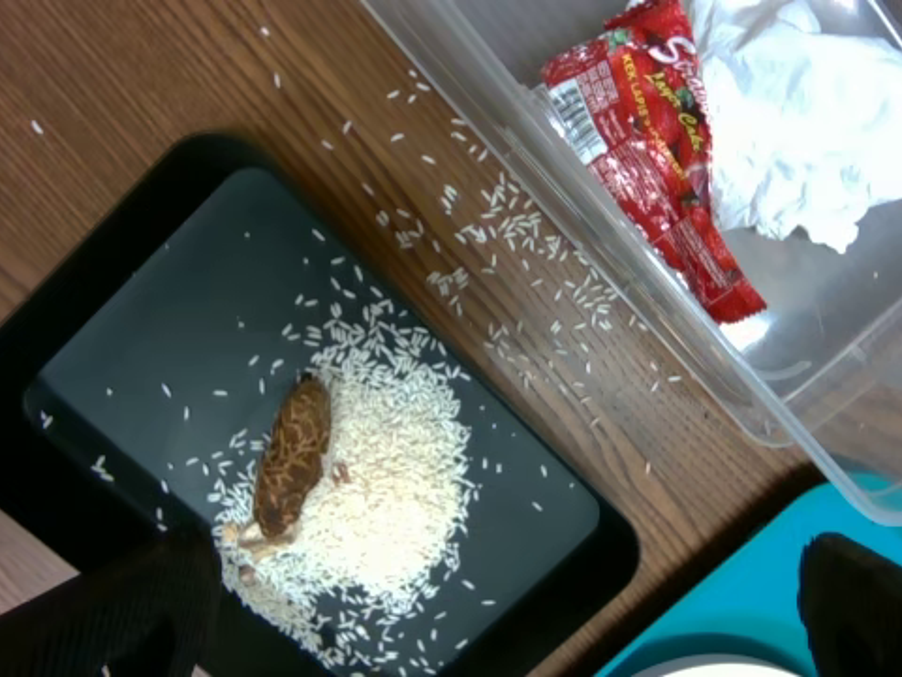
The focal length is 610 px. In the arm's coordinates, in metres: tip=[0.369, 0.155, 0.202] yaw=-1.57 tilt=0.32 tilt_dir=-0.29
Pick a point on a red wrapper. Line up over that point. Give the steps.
Red wrapper: pixel (626, 87)
Where the gripper would land: (473, 347)
Gap right in the picture ≈ 0.060 m
Gap up in the picture ≈ 0.112 m
Picture right, in the arm's axes = (cos(yaw), sin(yaw)) = (cos(-1.57), sin(-1.57)) = (0.001, -1.000)
Picture up, in the arm's axes = (-sin(yaw), cos(yaw)) = (1.000, 0.001)
Move = gap right × picture right + gap up × picture up = 0.060 × (0.001, -1.000) + 0.112 × (1.000, 0.001) = (0.112, -0.060) m
New position = tip + move = (0.369, 0.155) + (0.112, -0.060) = (0.481, 0.095) m
Distance to move = √(0.112² + (-0.060)²) = 0.127 m
Already lined up (within 0.02 m)? 0.127 ≥ 0.02, so no
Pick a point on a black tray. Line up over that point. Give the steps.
Black tray: pixel (91, 339)
Where the gripper would land: (473, 347)
Gap right in the picture ≈ -0.178 m
Gap up in the picture ≈ 0.005 m
Picture right, in the arm's axes = (cos(yaw), sin(yaw)) = (cos(-1.57), sin(-1.57)) = (0.001, -1.000)
Picture up, in the arm's axes = (-sin(yaw), cos(yaw)) = (1.000, 0.001)
Move = gap right × picture right + gap up × picture up = -0.178 × (0.001, -1.000) + 0.005 × (1.000, 0.001) = (0.005, 0.178) m
New position = tip + move = (0.369, 0.155) + (0.005, 0.178) = (0.374, 0.333) m
Distance to move = √(0.005² + 0.178²) = 0.178 m
Already lined up (within 0.02 m)? 0.178 ≥ 0.02, so no
